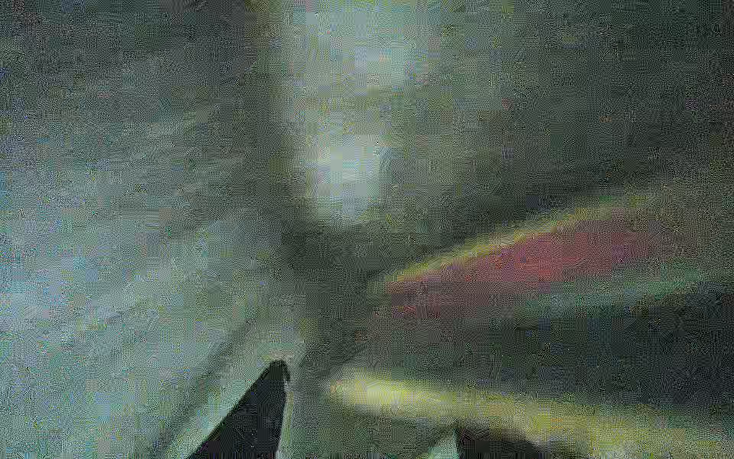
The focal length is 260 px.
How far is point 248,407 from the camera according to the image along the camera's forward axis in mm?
71

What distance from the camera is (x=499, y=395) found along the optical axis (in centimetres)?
7.5

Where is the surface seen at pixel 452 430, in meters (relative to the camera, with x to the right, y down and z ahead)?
(0.027, 0.059, 0.080)

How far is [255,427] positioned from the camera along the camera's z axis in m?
0.071

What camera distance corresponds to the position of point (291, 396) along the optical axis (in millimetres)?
125

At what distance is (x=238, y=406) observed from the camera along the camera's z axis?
0.071 metres

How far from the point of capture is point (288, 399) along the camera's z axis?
12.4 centimetres

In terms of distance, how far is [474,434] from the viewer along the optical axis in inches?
2.75

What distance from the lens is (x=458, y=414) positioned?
0.240 feet

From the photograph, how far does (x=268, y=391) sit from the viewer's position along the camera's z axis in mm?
80

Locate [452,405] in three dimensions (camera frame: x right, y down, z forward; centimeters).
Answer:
(2.5, 4.8, 7.4)
